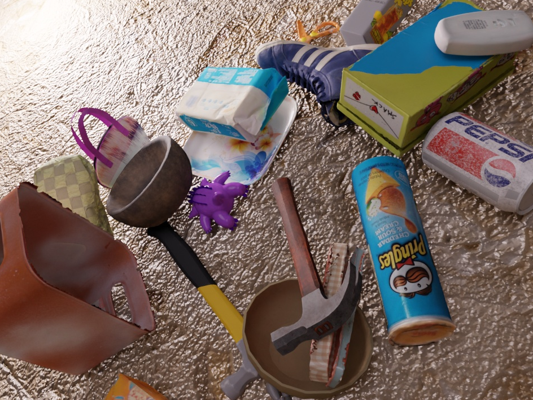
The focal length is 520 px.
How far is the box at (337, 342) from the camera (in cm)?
60.0
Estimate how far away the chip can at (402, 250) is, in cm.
62.8
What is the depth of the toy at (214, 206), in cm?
81.5
